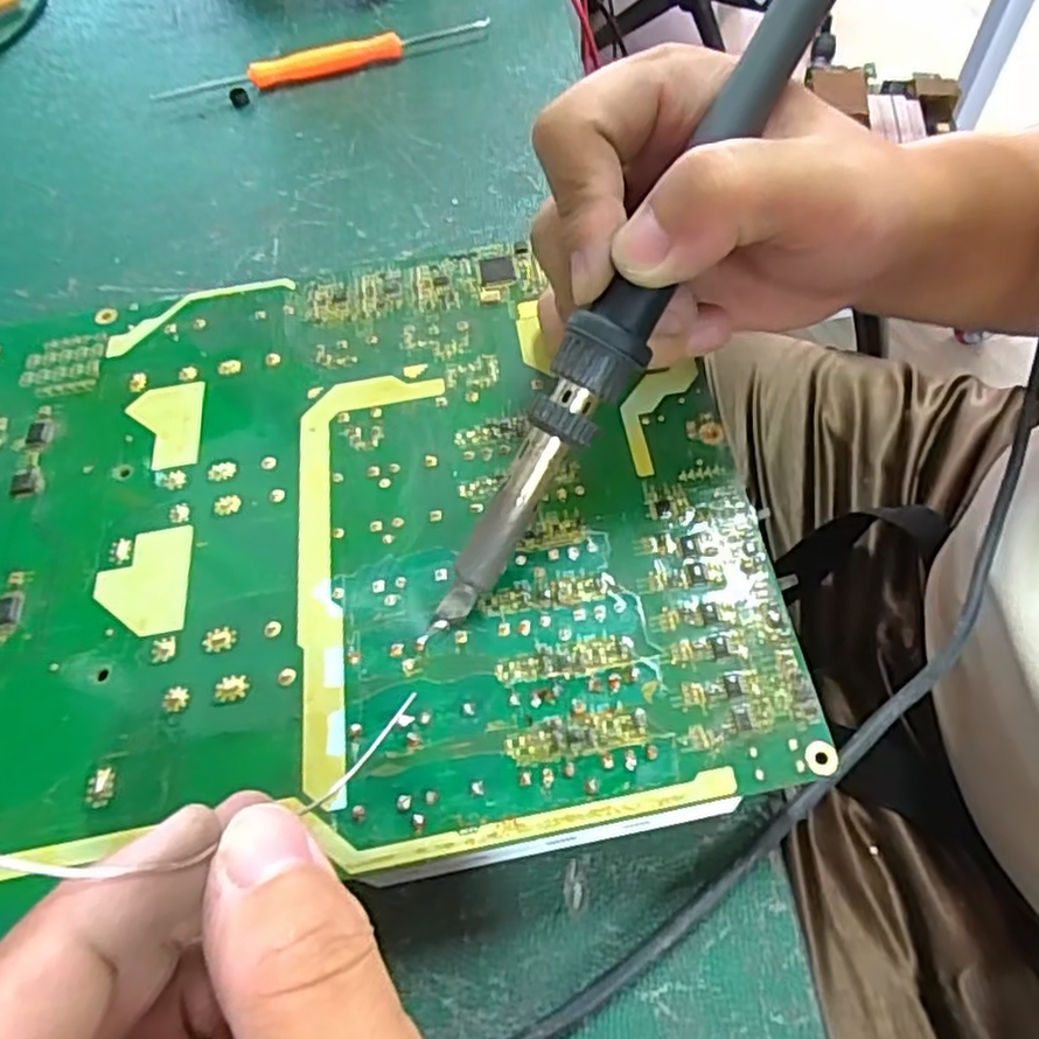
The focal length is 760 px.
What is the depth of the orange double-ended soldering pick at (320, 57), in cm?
40.0
